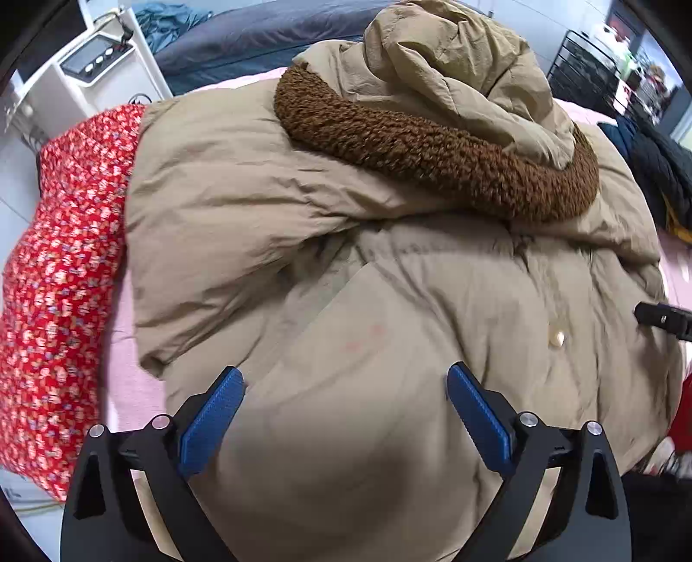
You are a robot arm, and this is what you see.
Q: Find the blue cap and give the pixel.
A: I don't see any blue cap in this image.
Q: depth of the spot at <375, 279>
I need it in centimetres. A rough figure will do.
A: 14 centimetres
